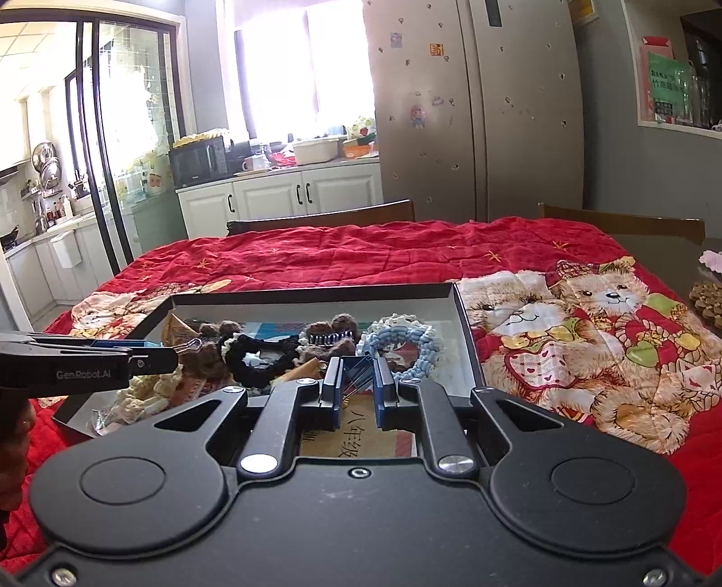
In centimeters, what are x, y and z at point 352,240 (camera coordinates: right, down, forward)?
(-1.2, -7.1, 54.8)

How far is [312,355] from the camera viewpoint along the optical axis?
0.791 ft

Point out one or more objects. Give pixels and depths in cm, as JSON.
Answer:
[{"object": "printed sheet", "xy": [361, 435], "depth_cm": 20.2}]

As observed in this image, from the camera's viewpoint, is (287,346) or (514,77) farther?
(514,77)

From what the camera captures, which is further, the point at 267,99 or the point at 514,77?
the point at 267,99

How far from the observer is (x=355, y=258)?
18.87 inches

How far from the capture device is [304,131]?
6.711 ft

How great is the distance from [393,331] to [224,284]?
303 millimetres

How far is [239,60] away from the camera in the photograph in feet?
6.29

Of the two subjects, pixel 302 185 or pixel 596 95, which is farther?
pixel 302 185

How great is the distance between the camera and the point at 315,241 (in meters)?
0.56

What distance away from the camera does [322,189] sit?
1.78 m

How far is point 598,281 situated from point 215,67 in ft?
8.34

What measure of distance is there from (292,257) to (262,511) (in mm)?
481

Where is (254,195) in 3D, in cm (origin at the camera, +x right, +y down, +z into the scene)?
(-61.0, -52.0, 185.5)

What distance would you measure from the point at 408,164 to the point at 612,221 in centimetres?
88.4

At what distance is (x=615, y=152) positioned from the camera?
0.97 metres

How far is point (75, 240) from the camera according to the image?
2037 mm
